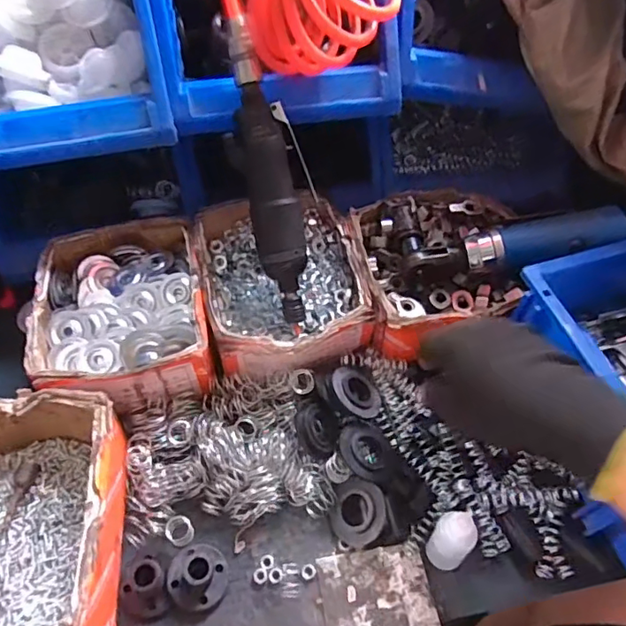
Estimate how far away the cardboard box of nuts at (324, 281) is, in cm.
47.5
